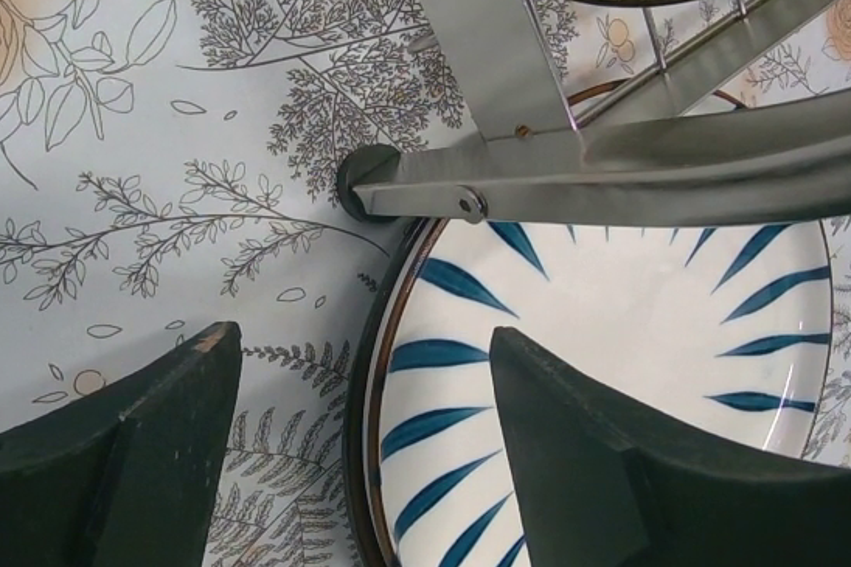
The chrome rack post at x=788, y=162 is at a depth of 67 millimetres.
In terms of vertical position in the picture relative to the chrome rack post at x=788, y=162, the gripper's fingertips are further down.
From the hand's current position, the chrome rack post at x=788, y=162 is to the right.
